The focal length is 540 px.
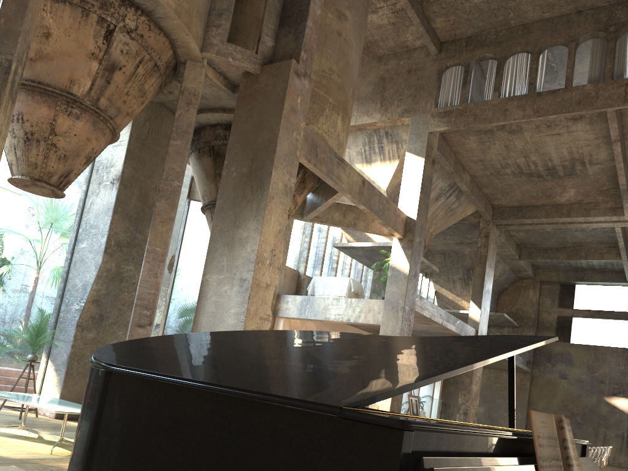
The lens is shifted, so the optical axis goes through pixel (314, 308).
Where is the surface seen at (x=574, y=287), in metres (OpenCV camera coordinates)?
(13.45, -1.06, 27.84)

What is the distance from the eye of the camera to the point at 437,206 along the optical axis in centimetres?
1950

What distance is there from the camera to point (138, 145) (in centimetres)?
1055

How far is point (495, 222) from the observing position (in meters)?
21.2

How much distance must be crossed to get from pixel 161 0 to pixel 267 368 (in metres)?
8.17

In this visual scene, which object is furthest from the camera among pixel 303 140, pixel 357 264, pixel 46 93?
pixel 357 264

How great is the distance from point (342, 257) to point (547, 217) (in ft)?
137

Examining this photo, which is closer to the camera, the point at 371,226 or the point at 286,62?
the point at 286,62

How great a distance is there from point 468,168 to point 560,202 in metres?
4.12

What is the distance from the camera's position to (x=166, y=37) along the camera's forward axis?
8471mm

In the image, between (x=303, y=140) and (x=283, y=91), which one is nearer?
(x=283, y=91)

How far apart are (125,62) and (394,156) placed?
1000 centimetres

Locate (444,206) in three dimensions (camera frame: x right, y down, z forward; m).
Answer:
(4.78, -3.72, 19.77)

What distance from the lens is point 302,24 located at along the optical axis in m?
9.05

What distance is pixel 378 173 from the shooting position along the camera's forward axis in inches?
673

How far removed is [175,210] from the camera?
28.7 feet

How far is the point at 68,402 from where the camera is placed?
25.1ft

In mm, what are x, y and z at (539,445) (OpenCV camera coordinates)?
(505, 307, 1208)

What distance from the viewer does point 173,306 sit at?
53684 mm

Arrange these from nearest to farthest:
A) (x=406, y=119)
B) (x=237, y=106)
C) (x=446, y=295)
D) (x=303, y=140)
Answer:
(x=237, y=106)
(x=303, y=140)
(x=406, y=119)
(x=446, y=295)

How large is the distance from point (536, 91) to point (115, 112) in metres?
10.7

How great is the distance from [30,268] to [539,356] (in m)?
37.7

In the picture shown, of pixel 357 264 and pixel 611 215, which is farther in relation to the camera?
pixel 357 264
